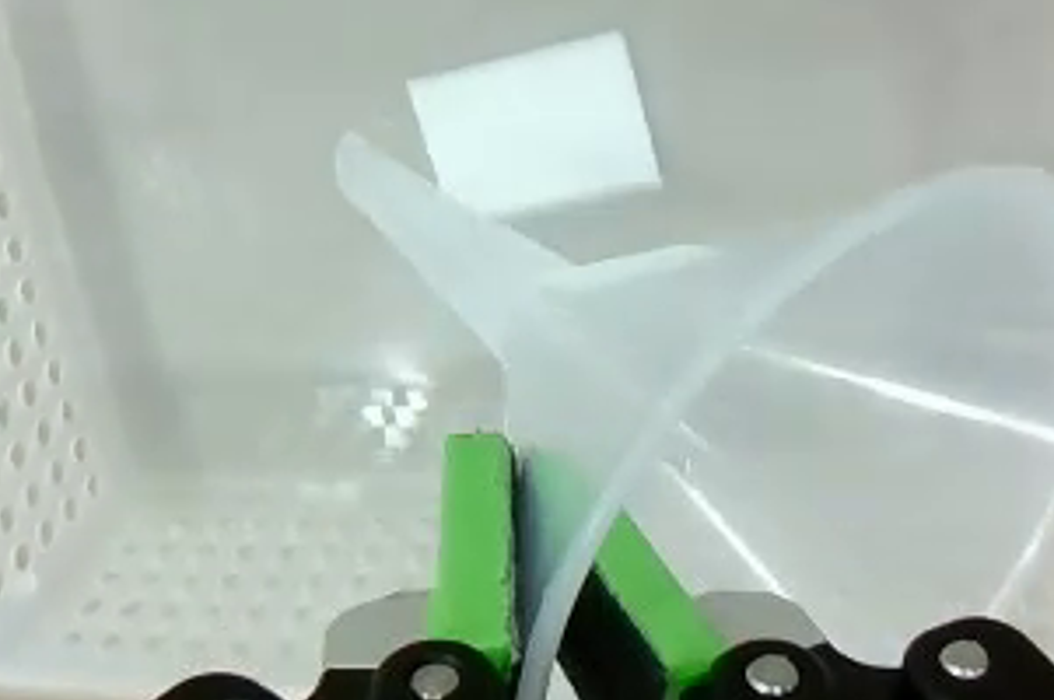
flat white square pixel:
(x=534, y=117)
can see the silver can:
no
